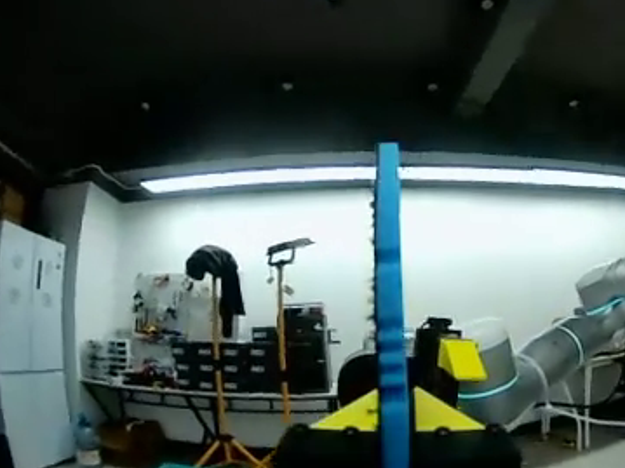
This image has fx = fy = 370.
distance from point (x=120, y=265) to point (x=552, y=442) (cm) = 439
distant one of point (x=324, y=53), point (x=281, y=314) = point (x=324, y=53)
point (x=120, y=265) depth estimate (cm) = 345
point (x=293, y=33) z distance from camera (cm) = 271
distance from camera to point (x=594, y=127) (cm) = 311
